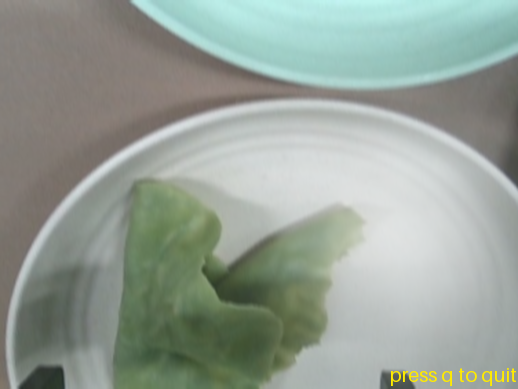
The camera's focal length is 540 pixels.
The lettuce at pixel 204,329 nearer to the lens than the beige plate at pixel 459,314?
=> Yes
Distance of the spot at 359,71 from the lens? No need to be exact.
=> 6 inches
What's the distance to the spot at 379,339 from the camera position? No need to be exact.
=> 8 inches
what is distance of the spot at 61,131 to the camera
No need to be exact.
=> 7 inches
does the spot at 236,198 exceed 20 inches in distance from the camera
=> No
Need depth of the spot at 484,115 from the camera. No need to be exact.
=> 7 inches
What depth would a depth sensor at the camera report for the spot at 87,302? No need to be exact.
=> 8 inches
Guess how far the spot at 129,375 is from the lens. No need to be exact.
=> 8 inches
